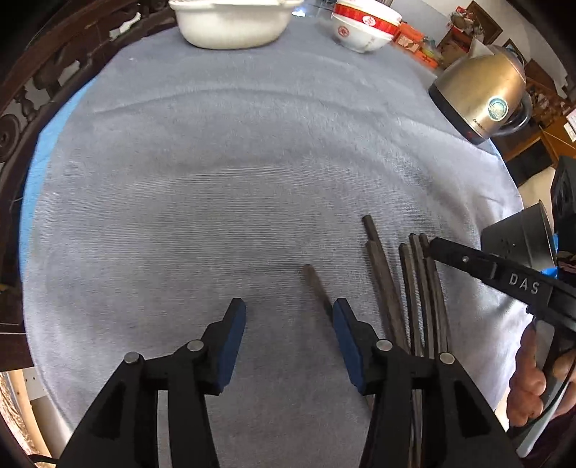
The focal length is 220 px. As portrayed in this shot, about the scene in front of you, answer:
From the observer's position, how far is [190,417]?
4.4cm

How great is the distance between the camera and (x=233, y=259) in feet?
0.415

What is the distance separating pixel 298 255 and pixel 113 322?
0.125 meters

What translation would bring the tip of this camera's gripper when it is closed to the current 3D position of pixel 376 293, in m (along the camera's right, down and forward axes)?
(0.061, -0.003, 0.010)

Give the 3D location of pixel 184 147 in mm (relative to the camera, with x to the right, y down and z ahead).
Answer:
(-76, -75, 140)

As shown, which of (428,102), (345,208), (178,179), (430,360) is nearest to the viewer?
(430,360)

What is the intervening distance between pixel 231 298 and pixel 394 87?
0.357 m

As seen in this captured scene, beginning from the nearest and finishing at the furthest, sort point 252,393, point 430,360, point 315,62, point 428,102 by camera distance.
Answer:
1. point 430,360
2. point 252,393
3. point 315,62
4. point 428,102

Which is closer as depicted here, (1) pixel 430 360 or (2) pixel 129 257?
(1) pixel 430 360

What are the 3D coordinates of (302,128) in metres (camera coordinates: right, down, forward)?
(0.013, -0.099, 0.166)

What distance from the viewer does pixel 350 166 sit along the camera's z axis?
165 mm

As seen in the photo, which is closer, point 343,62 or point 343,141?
point 343,141

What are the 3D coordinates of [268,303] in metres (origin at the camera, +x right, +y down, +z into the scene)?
(-0.011, 0.032, 0.124)

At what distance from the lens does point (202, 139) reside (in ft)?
0.475

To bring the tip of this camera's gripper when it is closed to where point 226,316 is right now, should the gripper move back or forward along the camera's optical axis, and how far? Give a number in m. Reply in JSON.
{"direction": "back", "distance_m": 0.032}

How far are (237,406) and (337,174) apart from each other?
17.2cm

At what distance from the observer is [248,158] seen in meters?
0.147

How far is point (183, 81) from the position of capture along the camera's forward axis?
6.36 inches

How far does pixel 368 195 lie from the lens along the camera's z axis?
0.528ft

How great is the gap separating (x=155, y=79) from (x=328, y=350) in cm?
30.1

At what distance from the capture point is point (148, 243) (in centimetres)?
11.7

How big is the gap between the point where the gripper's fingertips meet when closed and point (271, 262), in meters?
0.027

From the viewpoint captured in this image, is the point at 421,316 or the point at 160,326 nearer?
the point at 160,326

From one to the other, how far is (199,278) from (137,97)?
0.653 feet

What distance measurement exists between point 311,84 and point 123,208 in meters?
0.219

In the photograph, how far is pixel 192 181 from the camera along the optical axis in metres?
0.134

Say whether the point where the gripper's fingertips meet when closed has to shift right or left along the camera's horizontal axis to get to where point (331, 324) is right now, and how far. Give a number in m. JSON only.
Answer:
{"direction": "right", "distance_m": 0.027}
